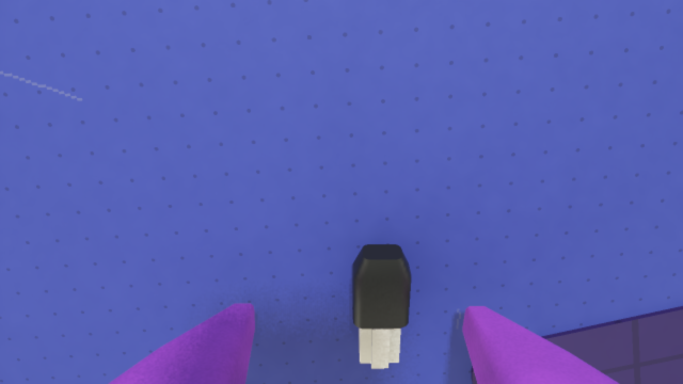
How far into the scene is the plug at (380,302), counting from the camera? 14.7 cm.
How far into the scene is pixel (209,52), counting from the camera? 12.8 cm.
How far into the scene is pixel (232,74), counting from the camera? 13.0 cm.
